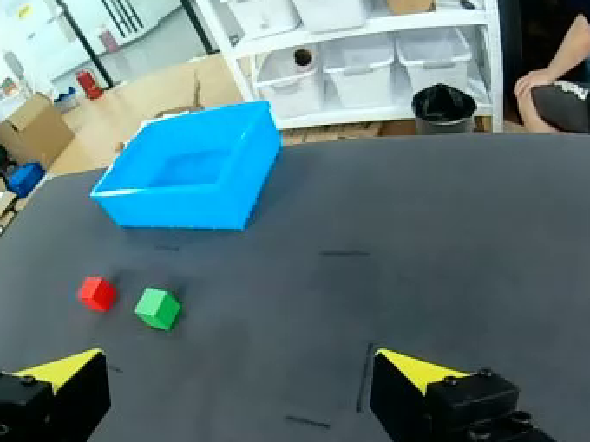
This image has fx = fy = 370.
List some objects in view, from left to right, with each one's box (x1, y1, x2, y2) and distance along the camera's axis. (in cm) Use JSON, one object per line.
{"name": "blue plastic bin", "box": [9, 163, 45, 198], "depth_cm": 261.0}
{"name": "red cube", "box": [78, 277, 118, 312], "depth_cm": 40.3}
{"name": "blue plastic bin", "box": [90, 102, 281, 229], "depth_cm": 53.4}
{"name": "green cube", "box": [135, 288, 182, 331], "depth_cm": 34.9}
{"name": "clear plastic storage box", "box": [255, 49, 324, 118], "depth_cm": 153.2}
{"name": "clear plastic storage box", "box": [323, 35, 396, 107], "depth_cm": 133.7}
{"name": "clear plastic storage box", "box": [397, 28, 472, 95], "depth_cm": 126.2}
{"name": "black trash can", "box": [411, 83, 477, 135], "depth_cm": 124.7}

